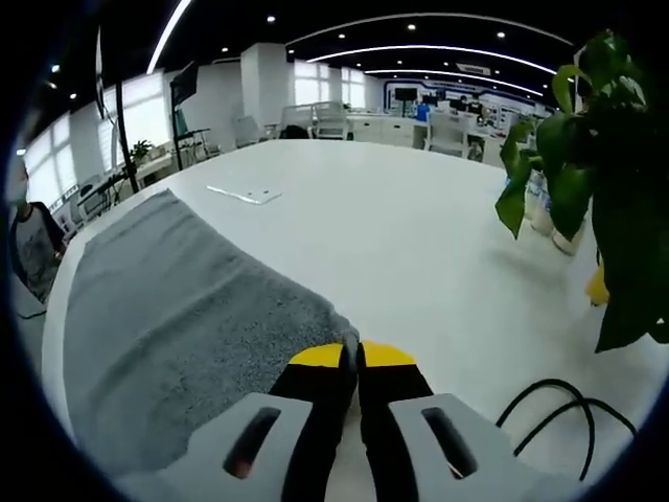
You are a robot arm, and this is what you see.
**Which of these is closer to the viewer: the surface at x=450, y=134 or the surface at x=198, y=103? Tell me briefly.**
Should be the surface at x=450, y=134.

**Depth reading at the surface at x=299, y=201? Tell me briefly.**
Around 0.37 m.

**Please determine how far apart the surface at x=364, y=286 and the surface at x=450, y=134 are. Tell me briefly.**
Estimated: 2.41 m.

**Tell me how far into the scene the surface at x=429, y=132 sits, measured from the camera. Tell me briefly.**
Close to 2.08 m.

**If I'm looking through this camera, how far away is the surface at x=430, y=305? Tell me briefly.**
Depth: 0.18 m.

